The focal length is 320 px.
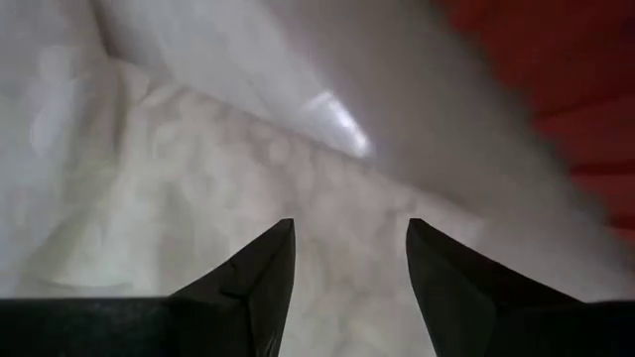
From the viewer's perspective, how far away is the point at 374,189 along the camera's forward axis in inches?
6.80

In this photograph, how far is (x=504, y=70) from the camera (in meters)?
0.167

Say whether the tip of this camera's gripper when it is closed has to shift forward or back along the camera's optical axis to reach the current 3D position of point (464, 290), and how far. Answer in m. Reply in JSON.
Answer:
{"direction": "back", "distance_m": 0.046}

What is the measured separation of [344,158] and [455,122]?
0.063 m

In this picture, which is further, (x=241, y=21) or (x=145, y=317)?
(x=241, y=21)

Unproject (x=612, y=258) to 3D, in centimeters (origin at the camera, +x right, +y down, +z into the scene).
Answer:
(15.8, 4.2, 17.1)

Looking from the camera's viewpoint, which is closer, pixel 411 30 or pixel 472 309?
pixel 472 309

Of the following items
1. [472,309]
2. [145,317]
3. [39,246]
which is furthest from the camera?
[39,246]

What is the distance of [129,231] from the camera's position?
172mm

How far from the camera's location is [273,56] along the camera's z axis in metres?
0.175

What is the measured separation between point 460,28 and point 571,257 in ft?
0.452

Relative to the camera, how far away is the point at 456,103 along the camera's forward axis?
0.174 m

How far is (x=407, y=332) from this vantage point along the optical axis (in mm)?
172

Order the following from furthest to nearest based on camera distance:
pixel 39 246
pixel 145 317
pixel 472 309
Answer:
1. pixel 39 246
2. pixel 472 309
3. pixel 145 317

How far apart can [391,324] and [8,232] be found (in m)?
0.210

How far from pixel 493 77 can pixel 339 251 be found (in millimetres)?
126

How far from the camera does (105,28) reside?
179mm

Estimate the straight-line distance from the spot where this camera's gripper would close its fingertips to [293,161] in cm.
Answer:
7.5

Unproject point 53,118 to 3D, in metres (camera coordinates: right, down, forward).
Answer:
(-0.146, -0.034, 0.173)

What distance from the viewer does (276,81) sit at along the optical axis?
17.4cm

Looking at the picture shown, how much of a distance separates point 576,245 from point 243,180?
184mm

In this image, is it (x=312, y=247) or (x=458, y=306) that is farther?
(x=312, y=247)

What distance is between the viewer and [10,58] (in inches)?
6.81

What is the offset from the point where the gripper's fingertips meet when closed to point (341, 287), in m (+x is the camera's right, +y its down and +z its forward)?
(0.001, 0.039, 0.063)

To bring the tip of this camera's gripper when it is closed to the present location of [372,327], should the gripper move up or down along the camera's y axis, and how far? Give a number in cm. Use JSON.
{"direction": "down", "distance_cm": 6.1}

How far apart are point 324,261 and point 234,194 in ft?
0.198

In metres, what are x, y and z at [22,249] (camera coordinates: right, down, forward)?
(-0.157, 0.037, 0.167)
